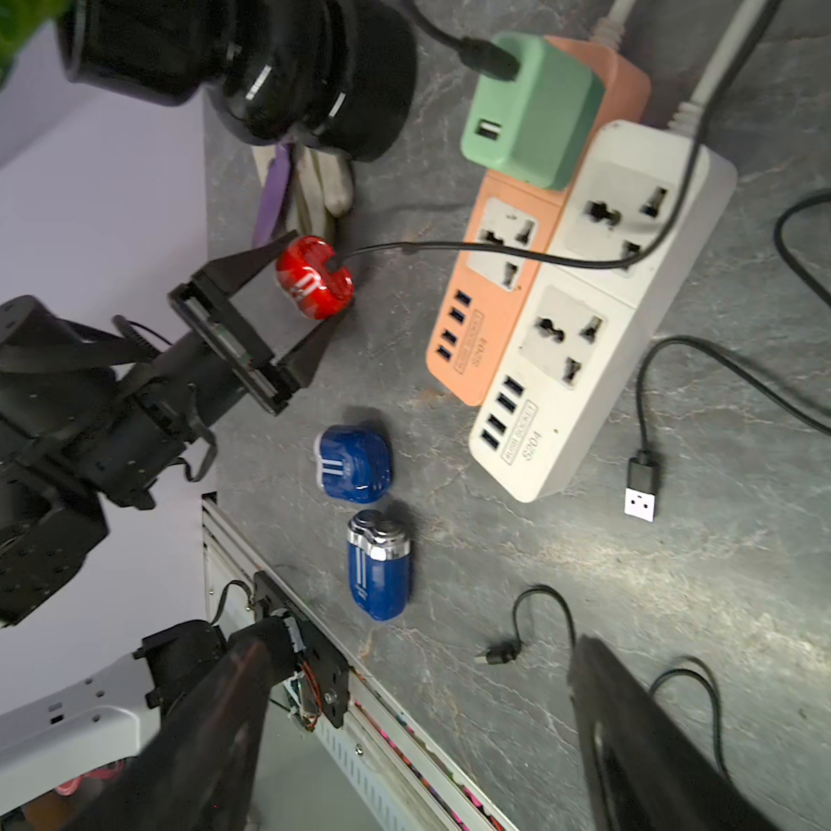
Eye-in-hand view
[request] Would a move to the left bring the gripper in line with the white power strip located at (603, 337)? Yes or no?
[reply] No
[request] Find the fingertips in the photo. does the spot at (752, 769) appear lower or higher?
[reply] Lower
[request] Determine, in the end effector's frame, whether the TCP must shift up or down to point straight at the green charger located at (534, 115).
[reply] up
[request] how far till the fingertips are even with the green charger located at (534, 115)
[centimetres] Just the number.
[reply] 13.3
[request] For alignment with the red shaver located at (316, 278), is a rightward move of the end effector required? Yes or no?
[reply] No
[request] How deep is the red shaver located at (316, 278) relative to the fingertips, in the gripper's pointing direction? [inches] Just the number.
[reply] 10.8
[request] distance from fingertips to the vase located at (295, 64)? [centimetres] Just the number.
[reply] 28.3
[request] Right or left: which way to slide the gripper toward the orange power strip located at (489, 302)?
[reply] right
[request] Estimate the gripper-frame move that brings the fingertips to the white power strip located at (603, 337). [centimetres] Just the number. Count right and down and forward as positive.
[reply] [7.7, -2.4, 12.3]
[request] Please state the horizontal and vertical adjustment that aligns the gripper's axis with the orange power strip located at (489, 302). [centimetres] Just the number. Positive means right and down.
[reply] [3.6, -2.5]
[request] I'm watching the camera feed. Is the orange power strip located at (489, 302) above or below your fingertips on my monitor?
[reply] Above
